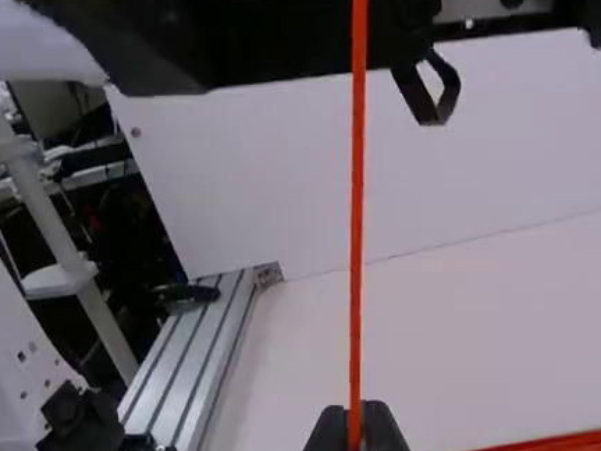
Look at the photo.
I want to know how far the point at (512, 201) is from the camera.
0.818 m.

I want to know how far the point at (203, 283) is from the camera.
0.922 m.

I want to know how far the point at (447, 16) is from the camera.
0.125 m.

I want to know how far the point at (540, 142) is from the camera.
0.776 m.

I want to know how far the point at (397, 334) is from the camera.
0.694 m.

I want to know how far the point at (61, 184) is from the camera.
1.809 m.

